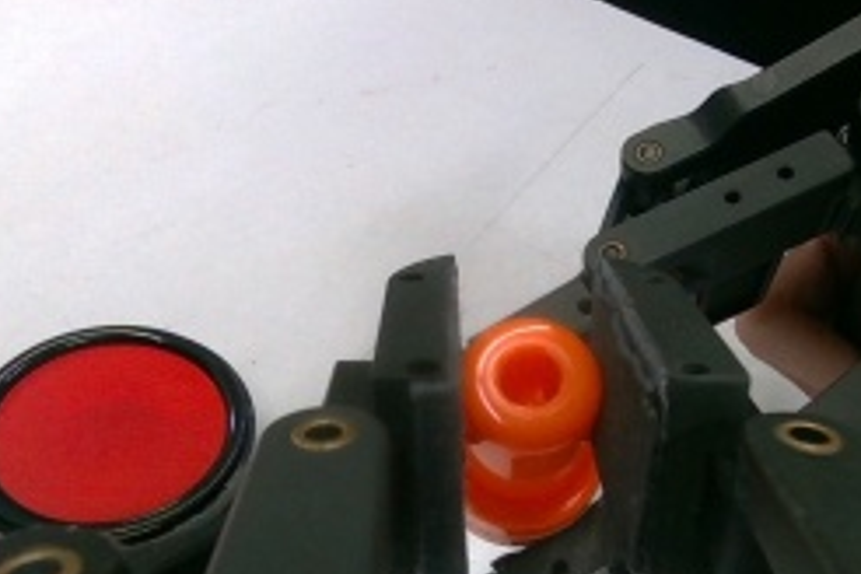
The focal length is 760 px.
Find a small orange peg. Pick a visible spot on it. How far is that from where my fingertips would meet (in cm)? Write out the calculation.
Where the fingertips would meet: pixel (506, 363), depth ≈ 10.8 cm
Small orange peg: pixel (530, 372), depth ≈ 10.4 cm
Forward = object depth - fingertip depth = 10.4 - 10.8 = -0.4 cm
Right of the fingertips ≈ 0.3 cm
Down from the fingertips ≈ 0.1 cm
Total distance = √(forward² + right² + down²) = √((-0.4)² + 0.3² + 0.1²) = 0.5 cm
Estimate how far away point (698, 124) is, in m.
0.14
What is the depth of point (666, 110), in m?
0.38
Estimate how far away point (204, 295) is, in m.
0.24
